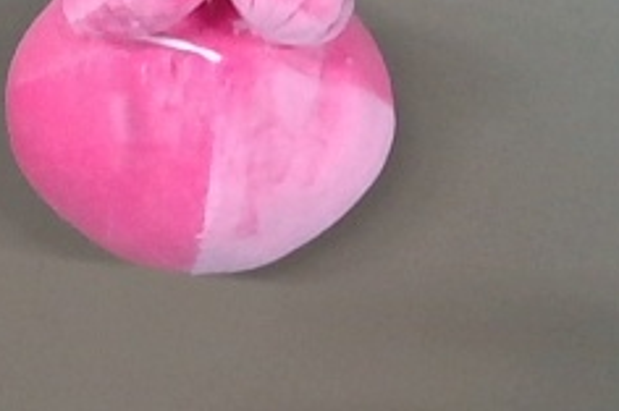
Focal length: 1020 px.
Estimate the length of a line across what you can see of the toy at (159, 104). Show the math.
Real size: about 18.3 cm
Opposite edges: (6, 104), (392, 104)
Apparent size = 392 - 6 = 386 px
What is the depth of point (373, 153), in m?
0.48
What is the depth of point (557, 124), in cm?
55.9
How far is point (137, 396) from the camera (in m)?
0.61
